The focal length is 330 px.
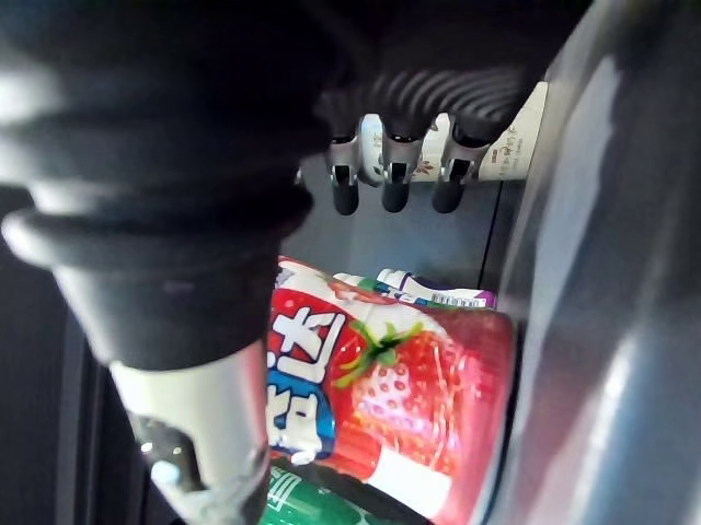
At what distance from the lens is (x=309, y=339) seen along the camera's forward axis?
11.5 cm

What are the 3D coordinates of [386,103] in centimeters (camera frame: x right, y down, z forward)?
(1.1, -4.1, 7.9)

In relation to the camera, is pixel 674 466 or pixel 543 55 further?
pixel 543 55

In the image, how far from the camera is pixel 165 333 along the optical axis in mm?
60

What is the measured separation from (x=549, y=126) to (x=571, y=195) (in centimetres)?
10.1

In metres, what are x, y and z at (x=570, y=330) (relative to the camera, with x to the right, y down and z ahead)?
(0.051, 0.012, 0.073)

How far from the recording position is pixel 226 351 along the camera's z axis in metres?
0.067

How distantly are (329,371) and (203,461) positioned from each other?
0.153ft

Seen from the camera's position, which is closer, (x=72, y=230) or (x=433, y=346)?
(x=72, y=230)

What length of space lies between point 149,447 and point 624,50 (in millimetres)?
144

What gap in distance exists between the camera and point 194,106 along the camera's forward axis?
0.043 m

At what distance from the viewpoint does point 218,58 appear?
42mm

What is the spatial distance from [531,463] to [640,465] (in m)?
0.040

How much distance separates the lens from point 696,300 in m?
0.041

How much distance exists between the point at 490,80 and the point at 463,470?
0.104 meters

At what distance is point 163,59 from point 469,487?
0.122 meters

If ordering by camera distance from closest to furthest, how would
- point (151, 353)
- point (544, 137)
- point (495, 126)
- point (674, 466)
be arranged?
1. point (674, 466)
2. point (151, 353)
3. point (495, 126)
4. point (544, 137)

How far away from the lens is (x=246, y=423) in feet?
0.248

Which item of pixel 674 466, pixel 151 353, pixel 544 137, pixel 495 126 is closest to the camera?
pixel 674 466

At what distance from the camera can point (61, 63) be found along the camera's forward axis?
0.038 m

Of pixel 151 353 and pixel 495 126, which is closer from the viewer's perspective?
pixel 151 353

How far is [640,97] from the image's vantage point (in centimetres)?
6.5

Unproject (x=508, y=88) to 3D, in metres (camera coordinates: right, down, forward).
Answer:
(0.039, -0.044, 0.077)
